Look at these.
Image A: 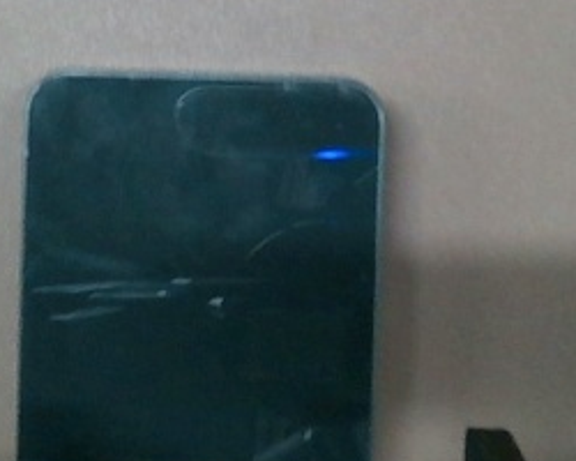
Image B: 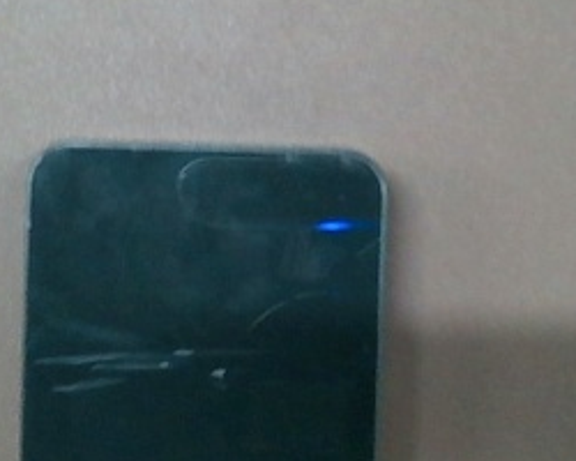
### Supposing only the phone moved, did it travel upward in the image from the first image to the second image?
no

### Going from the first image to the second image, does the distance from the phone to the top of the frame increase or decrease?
increase

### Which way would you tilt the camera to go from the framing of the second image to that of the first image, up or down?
down

